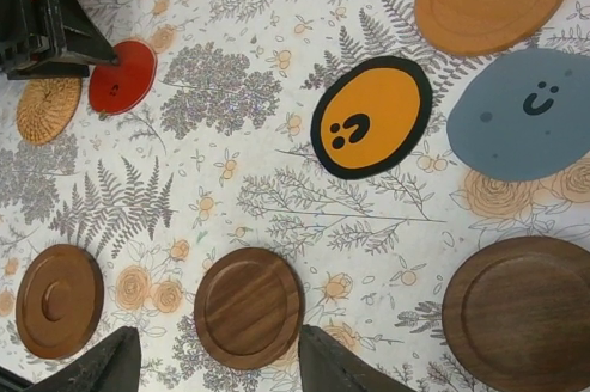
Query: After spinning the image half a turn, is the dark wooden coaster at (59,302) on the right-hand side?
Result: yes
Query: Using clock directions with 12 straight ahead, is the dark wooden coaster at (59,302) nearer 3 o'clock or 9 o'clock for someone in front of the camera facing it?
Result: 3 o'clock
